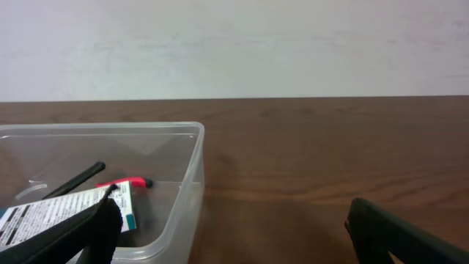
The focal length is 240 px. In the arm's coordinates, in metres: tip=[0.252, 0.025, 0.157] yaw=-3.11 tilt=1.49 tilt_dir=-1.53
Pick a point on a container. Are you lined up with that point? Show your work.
Container: pixel (152, 150)
Where the gripper would land, going straight down: below the picture
Offset right in the picture ≈ -0.124 m
Offset up in the picture ≈ 0.212 m
Picture right, in the arm's axes = (cos(yaw), sin(yaw)) = (cos(-3.11), sin(-3.11)) = (-1.000, -0.032)
Picture up, in the arm's axes = (-sin(yaw), cos(yaw)) = (0.032, -1.000)
Move = offset right × picture right + offset up × picture up = -0.124 × (-1.000, -0.032) + 0.212 × (0.032, -1.000) = (0.131, -0.208) m
Target = tip + move = (0.252, 0.025) + (0.131, -0.208) = (0.383, -0.183) m
Distance to move = √(0.131² + (-0.208)²) = 0.246 m
Lined up (within 0.02 m)? 0.246 ≥ 0.02, so no
